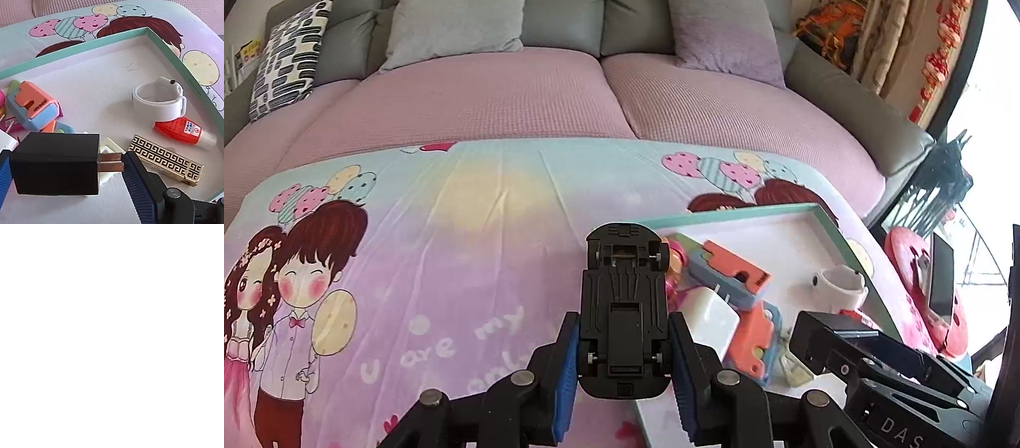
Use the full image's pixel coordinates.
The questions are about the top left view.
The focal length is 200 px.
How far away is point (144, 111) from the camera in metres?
0.203

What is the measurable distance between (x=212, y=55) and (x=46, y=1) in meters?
0.414

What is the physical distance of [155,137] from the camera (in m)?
0.212

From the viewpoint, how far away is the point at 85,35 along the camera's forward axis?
309 millimetres

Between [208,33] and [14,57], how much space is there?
1.153ft

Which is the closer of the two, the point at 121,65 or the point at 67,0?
the point at 121,65

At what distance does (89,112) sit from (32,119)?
0.072m

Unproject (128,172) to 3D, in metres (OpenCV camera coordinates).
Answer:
(0.010, 0.033, 0.106)

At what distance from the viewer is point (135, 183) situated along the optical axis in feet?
0.316

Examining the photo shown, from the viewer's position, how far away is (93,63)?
0.884ft

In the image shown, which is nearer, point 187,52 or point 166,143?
point 166,143

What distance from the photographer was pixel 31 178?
100 millimetres

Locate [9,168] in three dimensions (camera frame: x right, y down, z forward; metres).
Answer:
(-0.055, 0.033, 0.097)

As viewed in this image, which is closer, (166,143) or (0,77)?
(166,143)

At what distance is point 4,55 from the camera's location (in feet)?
0.938

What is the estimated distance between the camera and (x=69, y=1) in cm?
42.7

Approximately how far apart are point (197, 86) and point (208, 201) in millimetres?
127
